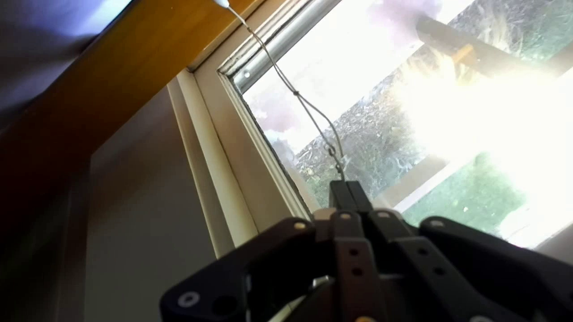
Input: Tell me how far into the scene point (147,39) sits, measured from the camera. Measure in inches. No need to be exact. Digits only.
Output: 11
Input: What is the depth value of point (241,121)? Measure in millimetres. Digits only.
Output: 409
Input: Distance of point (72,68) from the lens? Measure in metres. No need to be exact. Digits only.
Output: 0.28
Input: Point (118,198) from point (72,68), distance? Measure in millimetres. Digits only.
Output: 141
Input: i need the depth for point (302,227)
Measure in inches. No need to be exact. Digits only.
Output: 5
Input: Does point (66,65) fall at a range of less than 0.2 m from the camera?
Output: No
